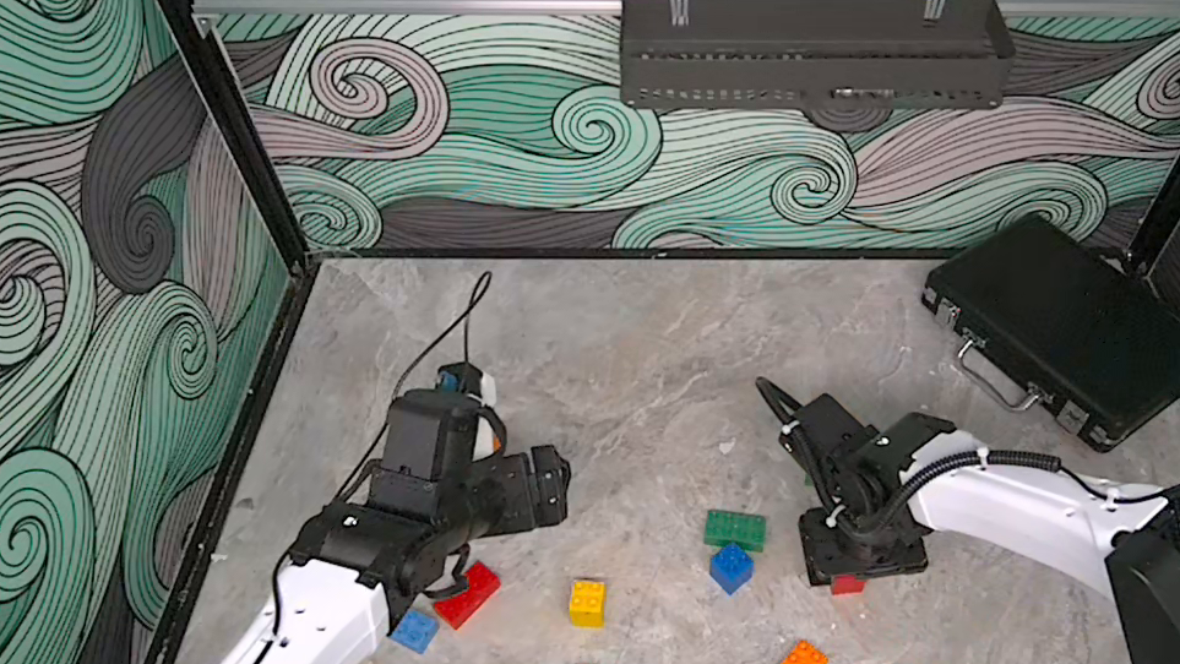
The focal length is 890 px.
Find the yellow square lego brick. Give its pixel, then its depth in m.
(588, 600), 0.880 m
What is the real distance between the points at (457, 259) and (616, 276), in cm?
22.6
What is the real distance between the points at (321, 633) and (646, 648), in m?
0.436
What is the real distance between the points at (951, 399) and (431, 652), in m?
0.653
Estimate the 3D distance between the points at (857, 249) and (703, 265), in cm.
22.7
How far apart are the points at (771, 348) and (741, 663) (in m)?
0.403
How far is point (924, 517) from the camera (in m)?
0.648
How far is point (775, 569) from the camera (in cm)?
93.4
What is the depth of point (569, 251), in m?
1.274
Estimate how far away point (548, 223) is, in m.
1.240
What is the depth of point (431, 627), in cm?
89.1
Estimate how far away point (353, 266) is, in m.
1.236
